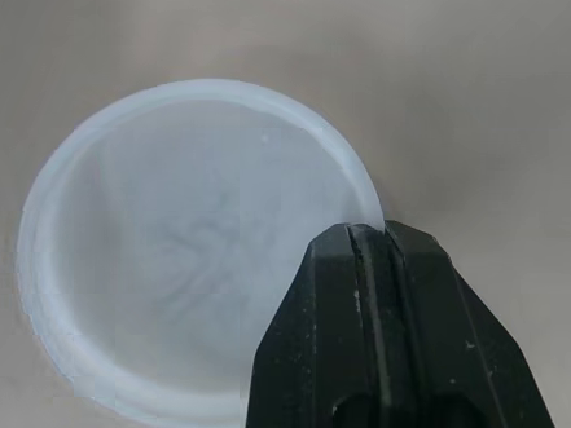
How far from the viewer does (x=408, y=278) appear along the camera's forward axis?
7.1 cm

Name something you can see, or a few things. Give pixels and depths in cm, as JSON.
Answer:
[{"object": "lid", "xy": [167, 292], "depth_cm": 11.0}]

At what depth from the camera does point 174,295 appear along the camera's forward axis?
0.110 meters

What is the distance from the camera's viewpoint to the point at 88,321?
0.357 feet

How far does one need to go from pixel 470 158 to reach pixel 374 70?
25mm

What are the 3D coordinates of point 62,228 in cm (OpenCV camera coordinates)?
(-4.5, 0.3, 10.7)

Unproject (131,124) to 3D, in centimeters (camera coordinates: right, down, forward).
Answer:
(-3.0, -1.8, 10.1)

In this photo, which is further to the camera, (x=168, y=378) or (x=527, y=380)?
(x=168, y=378)

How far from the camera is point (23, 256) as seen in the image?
0.107 metres

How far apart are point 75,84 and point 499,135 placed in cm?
8.3

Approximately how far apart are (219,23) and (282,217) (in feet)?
0.132

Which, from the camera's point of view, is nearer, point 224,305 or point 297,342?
point 297,342

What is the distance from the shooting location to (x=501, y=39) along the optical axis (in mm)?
92

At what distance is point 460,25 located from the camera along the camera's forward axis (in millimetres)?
93

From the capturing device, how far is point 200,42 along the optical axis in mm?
97

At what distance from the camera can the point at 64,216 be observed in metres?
0.106
